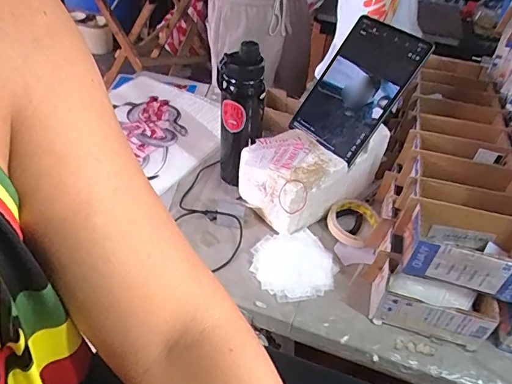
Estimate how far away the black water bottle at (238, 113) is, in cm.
78.2
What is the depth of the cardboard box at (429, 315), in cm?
62.5
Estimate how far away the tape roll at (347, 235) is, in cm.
77.6
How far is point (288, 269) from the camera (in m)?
0.700
